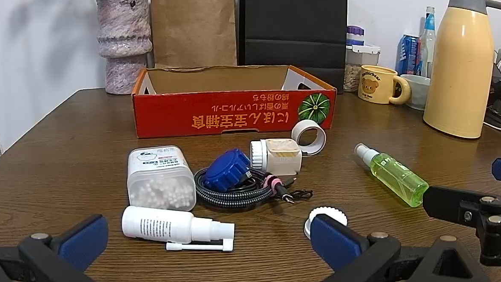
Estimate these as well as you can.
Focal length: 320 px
The blue cap at <229, 168> is approximately 5.2 cm in width.
Measured end to end, the white bottle at <168, 226> is approximately 9.7 cm.
Between the red cardboard box at <217, 99> and the brown paper bag at <191, 16>, the more distant from the lens is the brown paper bag.
The red cardboard box at <217, 99> and the white bottle at <168, 226> are 25.9 cm apart.
